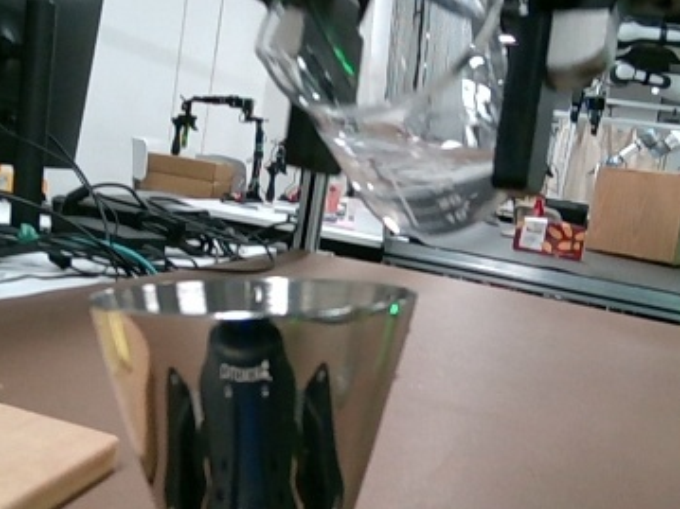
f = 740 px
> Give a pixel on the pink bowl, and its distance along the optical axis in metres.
I can't see the pink bowl here.
